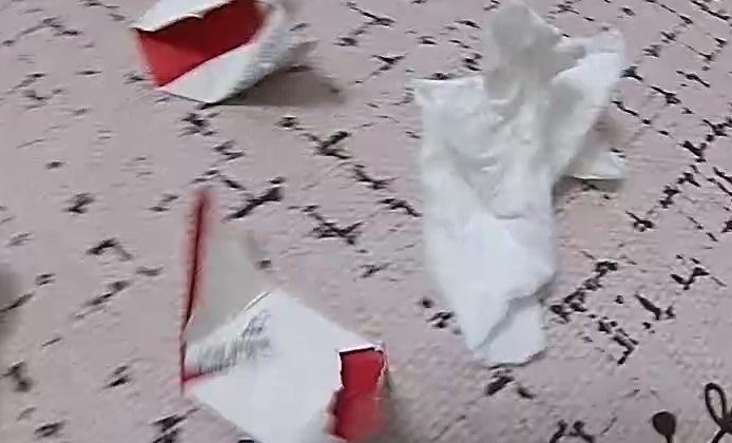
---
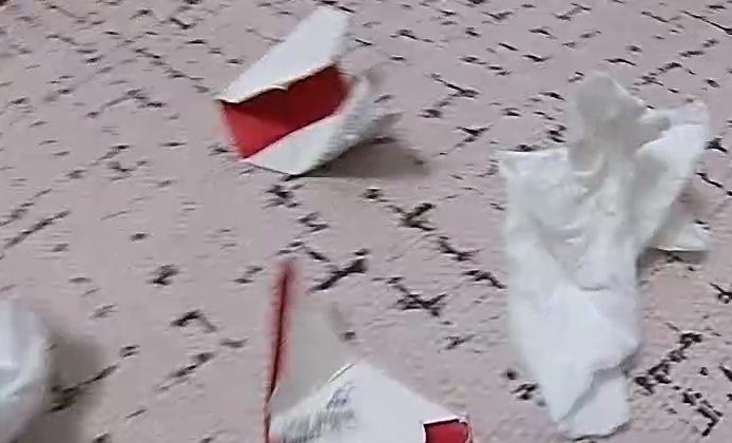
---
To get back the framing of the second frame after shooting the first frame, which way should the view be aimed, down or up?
Up
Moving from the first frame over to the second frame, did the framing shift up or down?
Up
